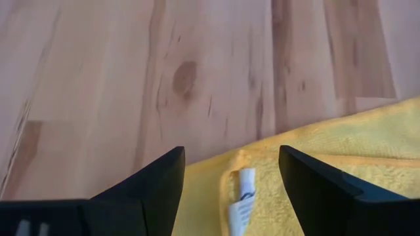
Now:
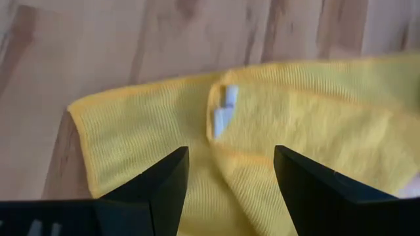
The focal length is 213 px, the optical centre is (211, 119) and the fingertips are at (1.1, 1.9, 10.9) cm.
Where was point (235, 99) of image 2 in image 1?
[253, 184]
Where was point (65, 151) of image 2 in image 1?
out of view
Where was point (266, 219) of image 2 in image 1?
out of view
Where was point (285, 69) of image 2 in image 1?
[305, 133]
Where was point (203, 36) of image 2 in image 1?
[205, 115]
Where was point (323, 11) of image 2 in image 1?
[335, 62]
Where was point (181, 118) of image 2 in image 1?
[190, 220]
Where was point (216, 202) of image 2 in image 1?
out of view
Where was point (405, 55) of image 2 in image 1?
out of view
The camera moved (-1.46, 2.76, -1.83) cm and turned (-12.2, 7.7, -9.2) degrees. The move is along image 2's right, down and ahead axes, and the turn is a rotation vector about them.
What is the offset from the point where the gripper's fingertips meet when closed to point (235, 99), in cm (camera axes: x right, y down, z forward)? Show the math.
Same point in image 1: (253, 184)
Lens distortion: small
With the camera's turn undone = (253, 184) rotated by (12.2, -7.7, 9.2) degrees = (216, 140)
Parallax in y = 140 − 99 = 41 px
Pixels from centre = 140 − 119 = 21 px
Depth = (focal length × move down − pixels from centre × move ahead) ÷ parallax = (213 × 2.76 − 21 × (-1.83)) ÷ 41 = (587.88 − (-38.43)) ÷ 41 = 626.31 ÷ 41 = 15.3 cm
Right of the camera = (x − centre x) × depth ÷ focal length = (235 − 211) × 15.3 ÷ 213 = 1.7 cm
Down from the camera = (y − centre y) × depth ÷ focal length = (99 − 119) × 15.3 ÷ 213 = -1.4 cm
Offset = (right, down, depth) − fingertips = (1.7, -1.4, 15.3) − (1.1, 1.9, 10.9) = (0.6, -3.3, 4.4) cm
Between the fingers? no
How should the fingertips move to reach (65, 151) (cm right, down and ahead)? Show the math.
Same point in image 1: out of view, so can't triangulate
Estimated depth ≈ 14.5 cm
Right of the camera = (x − centre x) × depth ÷ focal length = (65 − 211) × 14.5 ÷ 213 = -9.9 cm
Down from the camera = (y − centre y) × depth ÷ focal length = (151 − 119) × 14.5 ÷ 213 = 2.2 cm
Offset = (right, down, depth) − fingertips = (-9.9, 2.2, 14.5) − (1.1, 1.9, 10.9) = (-11.0, 0.3, 3.6) cm
Between the fingers? no
